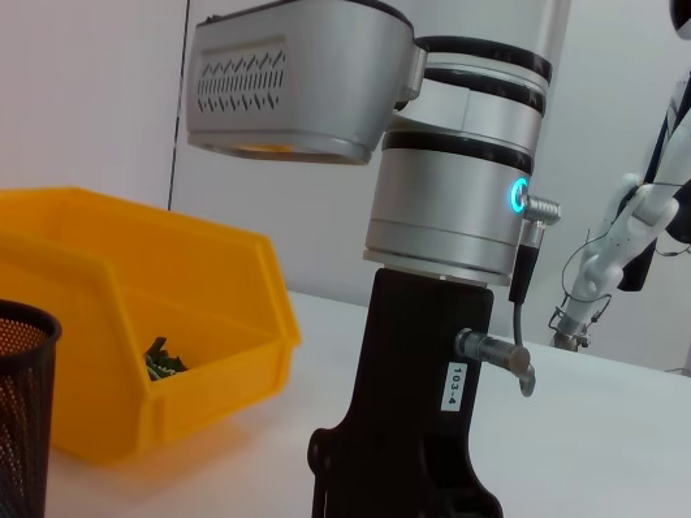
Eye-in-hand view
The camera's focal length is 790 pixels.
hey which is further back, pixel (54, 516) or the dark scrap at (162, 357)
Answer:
The dark scrap at (162, 357).
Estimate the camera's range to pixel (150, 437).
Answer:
414 mm.
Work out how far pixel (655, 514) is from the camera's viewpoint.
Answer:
468 mm.
